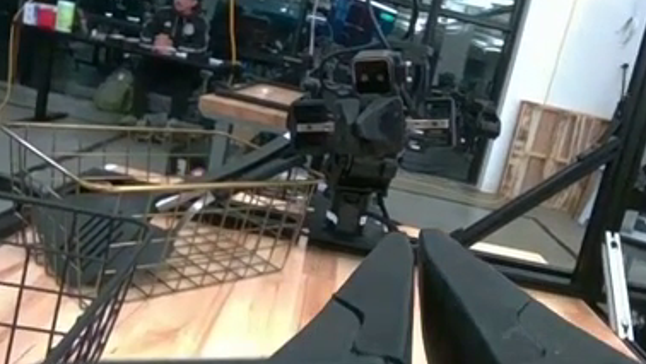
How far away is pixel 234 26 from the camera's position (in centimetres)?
491.7

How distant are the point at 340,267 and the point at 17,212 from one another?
38.1cm

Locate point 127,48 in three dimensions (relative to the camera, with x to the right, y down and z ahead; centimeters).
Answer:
(-162.8, -112.1, 473.8)

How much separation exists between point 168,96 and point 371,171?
4581 mm

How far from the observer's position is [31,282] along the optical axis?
544mm

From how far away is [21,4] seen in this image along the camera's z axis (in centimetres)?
477.6

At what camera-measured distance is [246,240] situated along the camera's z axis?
2.483ft

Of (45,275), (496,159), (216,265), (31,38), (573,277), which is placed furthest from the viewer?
(496,159)

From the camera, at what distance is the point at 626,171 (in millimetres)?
736

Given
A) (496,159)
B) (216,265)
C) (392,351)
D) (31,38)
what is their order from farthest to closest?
(496,159)
(31,38)
(216,265)
(392,351)

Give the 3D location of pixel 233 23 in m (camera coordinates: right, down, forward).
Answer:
(-0.772, -1.388, 4.855)

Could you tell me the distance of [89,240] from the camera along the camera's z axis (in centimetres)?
54.6

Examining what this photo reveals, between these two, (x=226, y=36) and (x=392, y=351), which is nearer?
(x=392, y=351)

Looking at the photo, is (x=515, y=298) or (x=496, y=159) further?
(x=496, y=159)

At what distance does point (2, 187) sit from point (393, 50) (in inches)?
19.17

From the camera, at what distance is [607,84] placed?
5.392m

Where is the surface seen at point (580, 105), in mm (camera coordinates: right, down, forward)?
(2656, -792, 5470)

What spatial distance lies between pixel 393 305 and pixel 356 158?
646 mm

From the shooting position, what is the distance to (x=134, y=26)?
16.003 feet

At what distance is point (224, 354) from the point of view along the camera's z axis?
489 mm

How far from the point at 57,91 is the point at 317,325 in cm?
564.6

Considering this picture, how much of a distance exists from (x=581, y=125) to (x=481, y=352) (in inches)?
241.43

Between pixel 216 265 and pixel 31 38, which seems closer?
pixel 216 265
